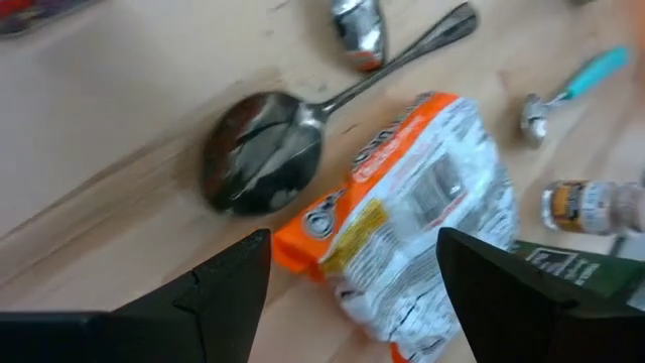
Input: Tell me the gap between the fingertips and the large spoon at x=263, y=150. A rough figure will do.
Output: 0.04 m
Input: pointing line of jaws within 0.014 m of the ramen packet at x=426, y=183
Yes or no?
Output: no
Input: Does the TCP fall short of the ramen packet at x=426, y=183 after 0.01 m along its heading? Yes or no?
Output: yes
